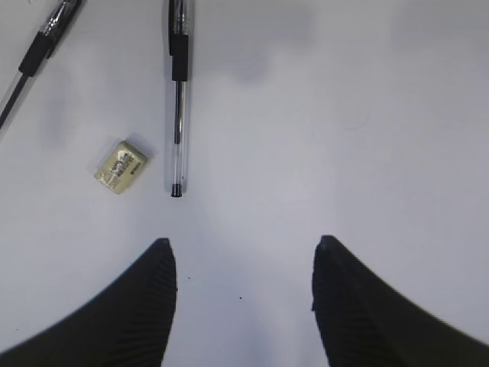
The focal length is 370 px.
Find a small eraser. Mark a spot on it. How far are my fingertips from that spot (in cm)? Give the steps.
Where the fingertips would meet: at (242, 247), depth ≈ 12.1 cm
Small eraser: at (123, 167), depth ≈ 26.3 cm
Forward = object depth - fingertip depth = 26.3 - 12.1 = 14.2 cm
Right of the fingertips ≈ -8.5 cm
Down from the fingertips ≈ -2.6 cm
Distance = sqrt(forward^2 + right^2 + down^2) = sqrt(14.2^2 + (-8.5)^2 + (-2.6)^2) = 16.8 cm
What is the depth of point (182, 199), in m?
0.28
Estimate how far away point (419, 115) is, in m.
0.26
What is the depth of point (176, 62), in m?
0.25
